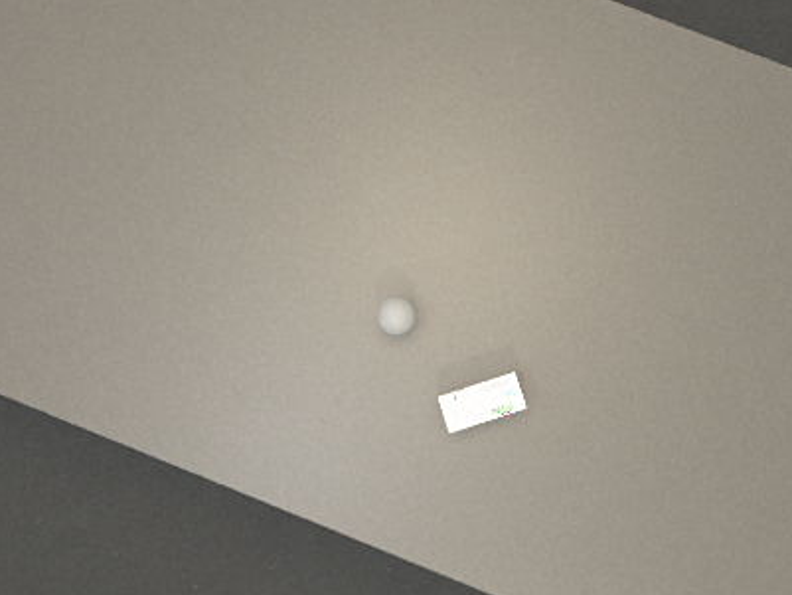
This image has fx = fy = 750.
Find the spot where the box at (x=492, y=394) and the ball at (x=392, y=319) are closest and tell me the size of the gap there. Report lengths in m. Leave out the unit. 0.076
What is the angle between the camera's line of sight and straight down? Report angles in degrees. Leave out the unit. 7
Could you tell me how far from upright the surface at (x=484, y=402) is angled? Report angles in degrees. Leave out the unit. 90
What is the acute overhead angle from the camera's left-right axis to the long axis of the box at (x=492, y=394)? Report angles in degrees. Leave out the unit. 18
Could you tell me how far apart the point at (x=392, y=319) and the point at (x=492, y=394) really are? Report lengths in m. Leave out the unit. 0.132
